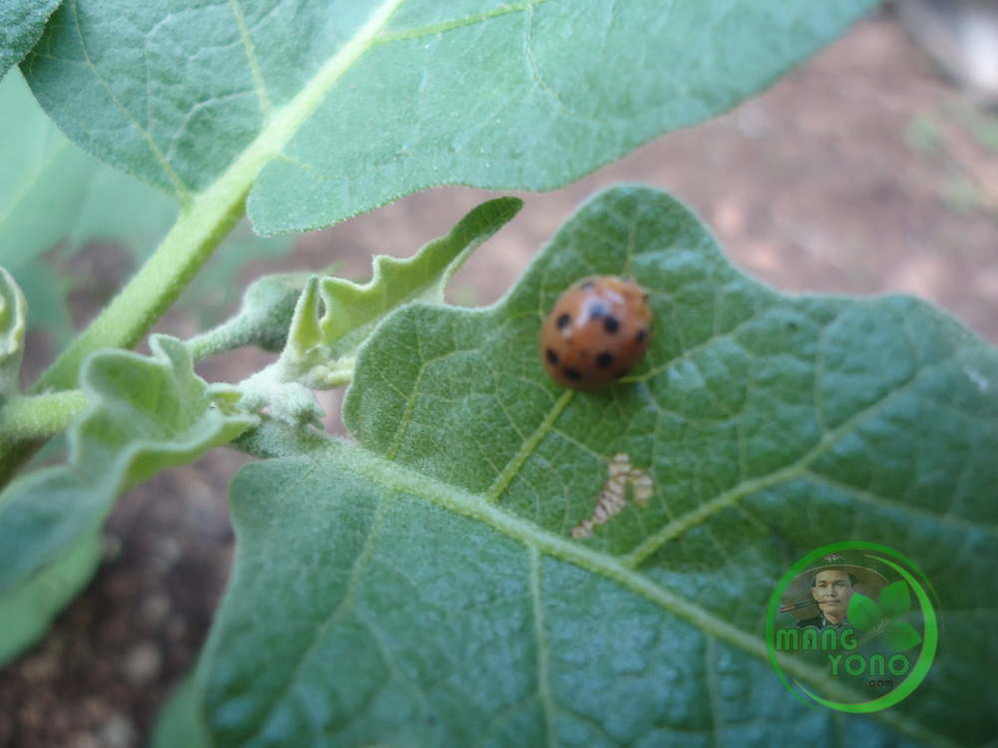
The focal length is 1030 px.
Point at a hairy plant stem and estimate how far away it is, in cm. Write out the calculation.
Position in the image: (148, 290)
Edges: (38, 392), (244, 192)
Span in the image = sqrt((244 - 38)^2 + (392 - 192)^2) = 287 px
Physical span ≈ 1.9 cm
Depth = focal length * physical span / span in the image = 1030 * 1.9 / 287 = 6.8 cm
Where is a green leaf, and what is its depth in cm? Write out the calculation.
Position in the image: (347, 314)
Edges: (240, 386), (521, 200)
Span in the image = sqrt((521 - 240)^2 + (386 - 200)^2) = 337 px
Physical span ≈ 2.1 cm
Depth = focal length * physical span / span in the image = 1030 * 2.1 / 337 = 6.4 cm
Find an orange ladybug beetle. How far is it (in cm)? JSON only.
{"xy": [596, 332], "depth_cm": 5.3}
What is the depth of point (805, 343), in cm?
5.4
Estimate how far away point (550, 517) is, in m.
0.06
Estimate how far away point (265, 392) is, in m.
0.06
